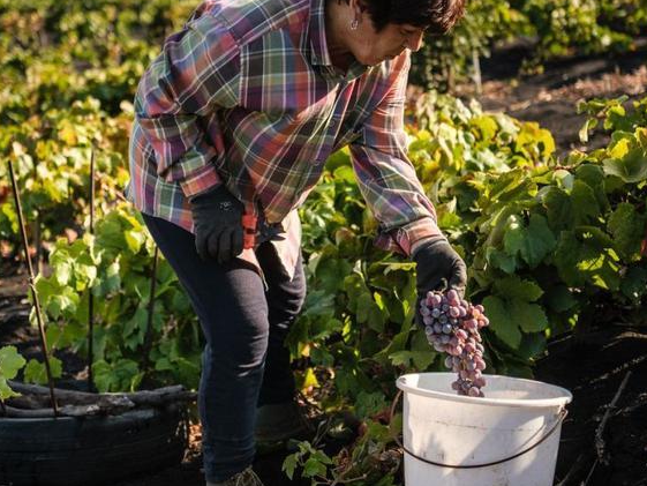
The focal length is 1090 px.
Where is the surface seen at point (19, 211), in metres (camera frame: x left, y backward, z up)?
(0.90, -3.22, 0.09)

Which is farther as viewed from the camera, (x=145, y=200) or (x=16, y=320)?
(x=16, y=320)

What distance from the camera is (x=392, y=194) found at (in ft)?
8.76

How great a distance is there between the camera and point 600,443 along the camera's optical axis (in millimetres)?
2604

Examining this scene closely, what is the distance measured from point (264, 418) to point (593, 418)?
936mm

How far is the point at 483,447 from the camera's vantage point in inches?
86.5

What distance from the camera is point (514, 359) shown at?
2.86m

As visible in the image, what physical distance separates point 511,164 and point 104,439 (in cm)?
172

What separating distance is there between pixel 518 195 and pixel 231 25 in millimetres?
984

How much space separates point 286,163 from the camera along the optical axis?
2581mm

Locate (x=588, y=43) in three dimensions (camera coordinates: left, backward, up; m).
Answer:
(-2.26, -9.23, 1.70)

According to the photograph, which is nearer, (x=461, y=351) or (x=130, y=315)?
(x=461, y=351)

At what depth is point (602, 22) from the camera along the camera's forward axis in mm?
9854

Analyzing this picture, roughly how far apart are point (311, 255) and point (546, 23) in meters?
6.84

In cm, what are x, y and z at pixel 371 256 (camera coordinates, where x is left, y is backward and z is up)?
(-15, -331, -4)

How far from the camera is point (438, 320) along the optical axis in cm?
229

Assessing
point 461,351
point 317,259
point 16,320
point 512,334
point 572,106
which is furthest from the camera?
point 572,106

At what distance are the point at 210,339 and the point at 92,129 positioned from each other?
10.3 feet

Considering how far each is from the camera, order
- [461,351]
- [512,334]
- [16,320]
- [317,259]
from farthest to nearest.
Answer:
[16,320] > [317,259] > [512,334] > [461,351]

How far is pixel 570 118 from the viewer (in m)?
7.28

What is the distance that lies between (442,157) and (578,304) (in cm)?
83

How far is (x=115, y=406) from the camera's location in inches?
128
